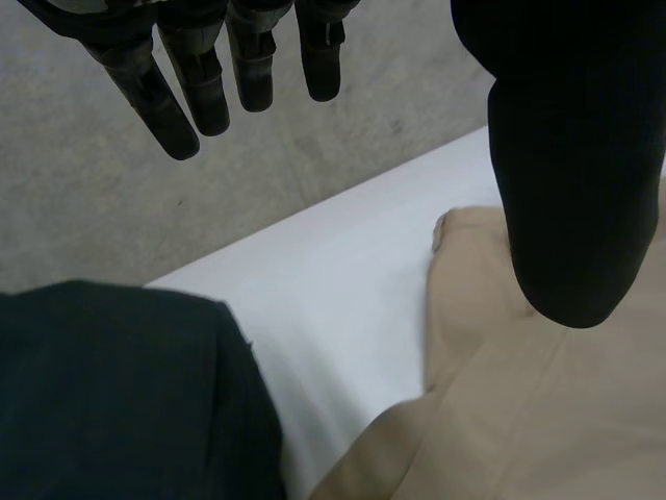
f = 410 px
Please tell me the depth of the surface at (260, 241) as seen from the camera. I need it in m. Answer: 0.680 m.
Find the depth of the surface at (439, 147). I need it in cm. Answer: 82.2 cm.
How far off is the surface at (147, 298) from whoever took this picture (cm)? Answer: 34.3 cm.
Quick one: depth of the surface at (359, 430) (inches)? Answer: 10.8 in.
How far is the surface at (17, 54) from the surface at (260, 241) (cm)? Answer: 40.9 cm.
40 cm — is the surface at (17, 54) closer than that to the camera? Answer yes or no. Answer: No.
